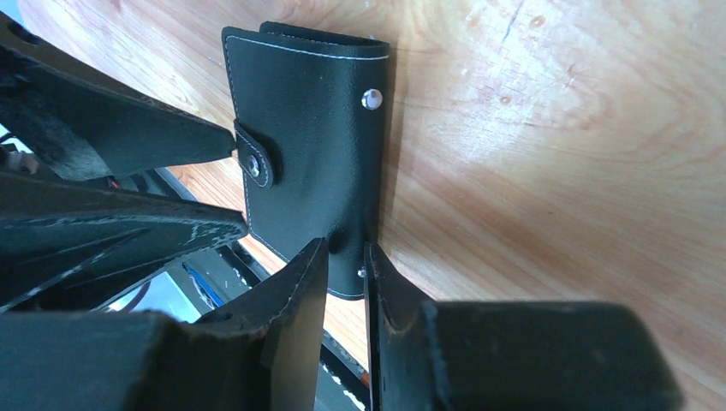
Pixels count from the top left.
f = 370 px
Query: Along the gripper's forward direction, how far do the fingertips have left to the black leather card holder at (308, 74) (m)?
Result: 0.03
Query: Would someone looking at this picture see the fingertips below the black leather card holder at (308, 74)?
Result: yes
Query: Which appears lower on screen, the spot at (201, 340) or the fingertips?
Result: the spot at (201, 340)
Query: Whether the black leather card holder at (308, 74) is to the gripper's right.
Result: no
